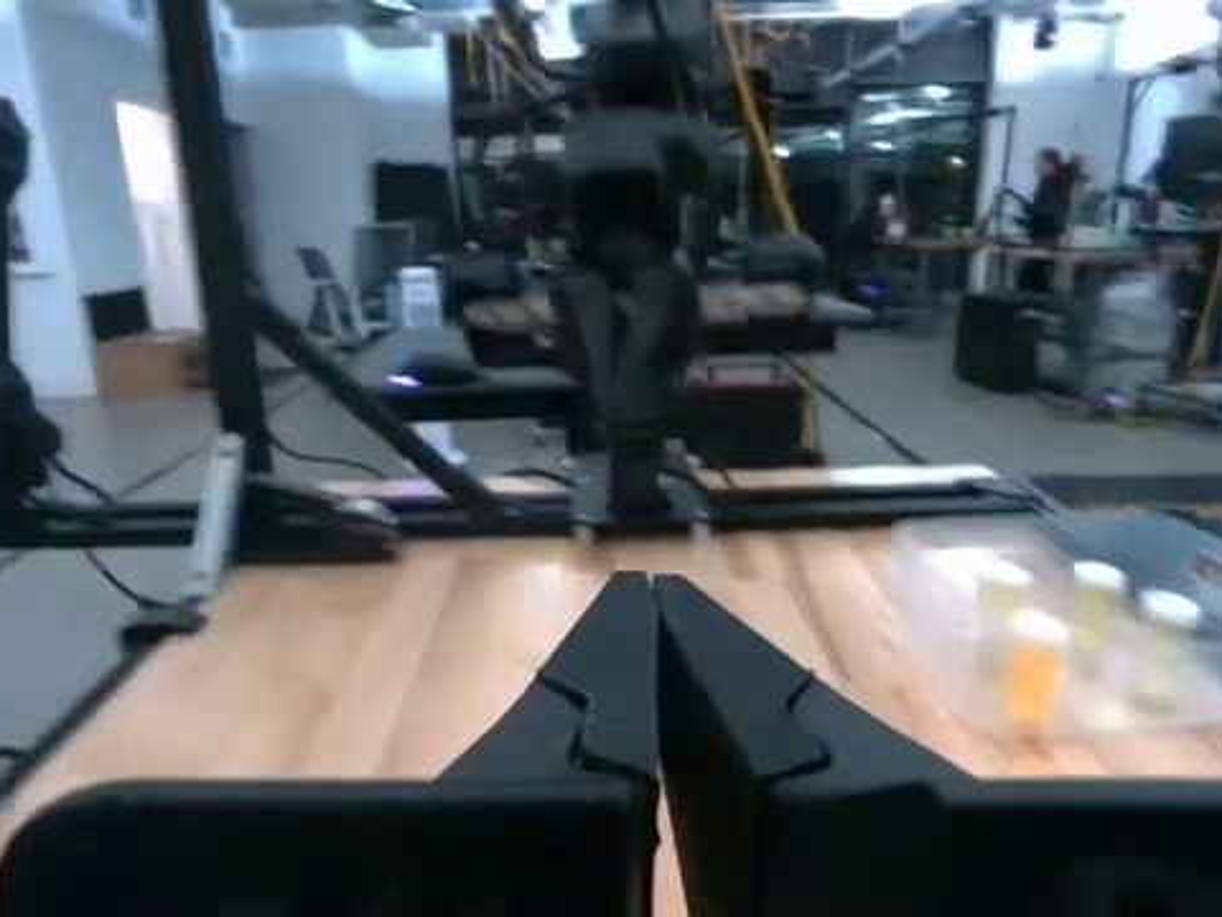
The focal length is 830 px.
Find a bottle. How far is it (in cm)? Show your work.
Pixel: (1039, 635)
Edges: (1024, 729), (1043, 611)
Apparent size = √((1043 − 1024)² + (729 − 611)²) = 120 px
True size ≈ 6.9 cm
Depth = focal length × true size / apparent size = 830 × 6.9 / 120 = 47.7 cm
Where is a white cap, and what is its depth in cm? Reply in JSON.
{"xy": [1172, 610], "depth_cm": 47.4}
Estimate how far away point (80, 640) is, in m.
0.675
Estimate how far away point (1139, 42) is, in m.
4.571
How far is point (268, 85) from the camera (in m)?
4.868
